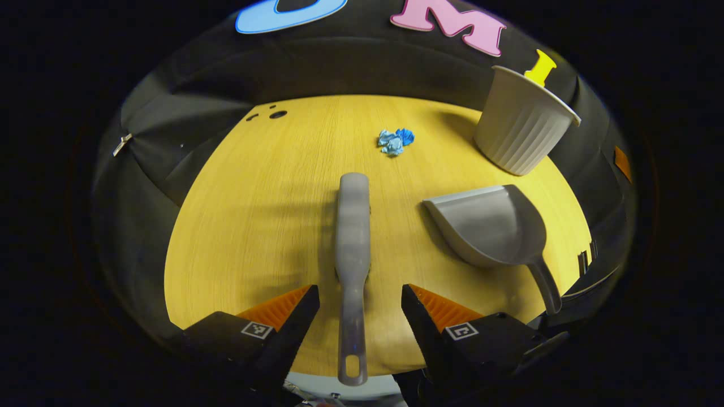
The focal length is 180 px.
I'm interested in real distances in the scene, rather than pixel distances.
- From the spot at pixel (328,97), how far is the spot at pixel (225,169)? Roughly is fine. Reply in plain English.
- Straight-line distance, the spot at pixel (328,97) to the spot at pixel (225,169): 38 cm.
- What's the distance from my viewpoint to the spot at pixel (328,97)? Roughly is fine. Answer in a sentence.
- From where the picture was taken, the spot at pixel (328,97) is about 46 cm away.
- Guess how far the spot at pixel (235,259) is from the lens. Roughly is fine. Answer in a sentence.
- Relative to the camera, the spot at pixel (235,259) sits at a depth of 20 cm.
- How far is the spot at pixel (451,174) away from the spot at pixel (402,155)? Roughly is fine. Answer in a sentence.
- From the spot at pixel (451,174) to the spot at pixel (402,155) it is 10 cm.
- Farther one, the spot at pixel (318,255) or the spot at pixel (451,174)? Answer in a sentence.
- Comparing how far the spot at pixel (318,255) and the spot at pixel (451,174) are from the camera, the farther is the spot at pixel (451,174).
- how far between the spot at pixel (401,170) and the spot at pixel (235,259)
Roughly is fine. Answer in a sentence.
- Measured point to point, the spot at pixel (401,170) and the spot at pixel (235,259) are 30 cm apart.
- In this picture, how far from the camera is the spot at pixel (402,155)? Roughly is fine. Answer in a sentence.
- Seen from the camera, the spot at pixel (402,155) lies at a depth of 32 cm.
